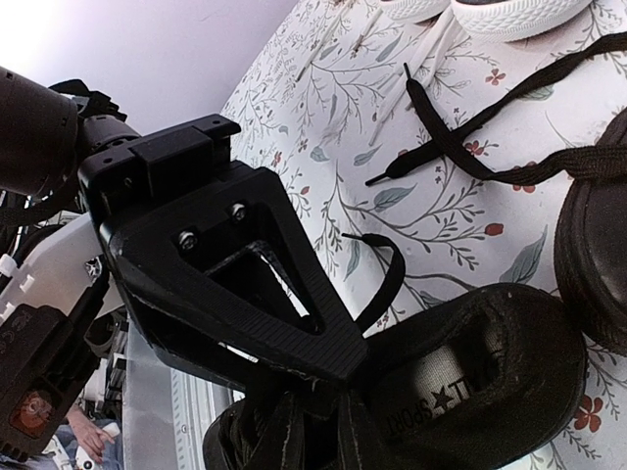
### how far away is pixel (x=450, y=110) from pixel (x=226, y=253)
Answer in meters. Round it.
0.15 m.

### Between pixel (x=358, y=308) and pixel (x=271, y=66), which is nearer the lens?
Pixel (x=358, y=308).

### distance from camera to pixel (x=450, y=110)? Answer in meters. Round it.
0.18 m.

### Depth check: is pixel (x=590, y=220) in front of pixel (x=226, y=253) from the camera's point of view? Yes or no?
Yes.

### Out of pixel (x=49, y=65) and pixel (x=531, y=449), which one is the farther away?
Pixel (x=49, y=65).

